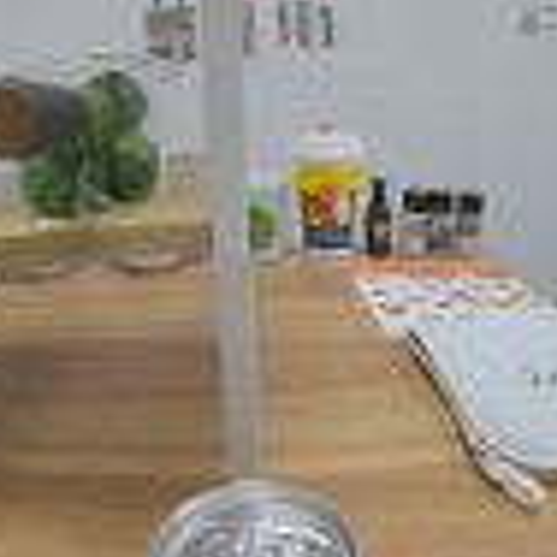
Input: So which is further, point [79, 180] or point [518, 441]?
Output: point [518, 441]
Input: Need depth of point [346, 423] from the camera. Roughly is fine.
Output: about 320 mm
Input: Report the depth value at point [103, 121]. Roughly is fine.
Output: about 155 mm
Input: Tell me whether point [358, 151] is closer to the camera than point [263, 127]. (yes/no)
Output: yes
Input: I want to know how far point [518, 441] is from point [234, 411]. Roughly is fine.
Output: about 181 mm
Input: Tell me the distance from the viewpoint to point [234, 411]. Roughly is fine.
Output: about 180 mm
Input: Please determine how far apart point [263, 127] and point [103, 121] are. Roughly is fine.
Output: about 1830 mm
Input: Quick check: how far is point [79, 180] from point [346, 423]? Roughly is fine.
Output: about 231 mm
